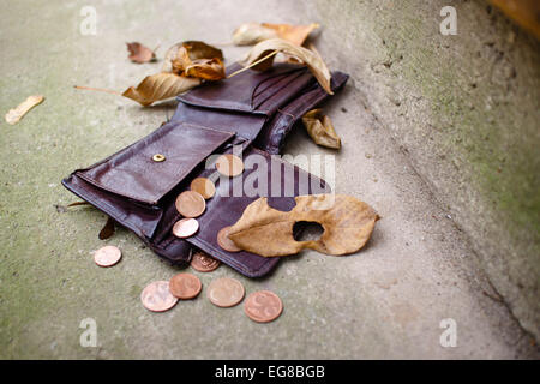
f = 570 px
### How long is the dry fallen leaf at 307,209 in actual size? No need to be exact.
0.09 metres

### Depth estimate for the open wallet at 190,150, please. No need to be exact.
0.37 metres

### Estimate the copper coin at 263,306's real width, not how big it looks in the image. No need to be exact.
0.02 metres

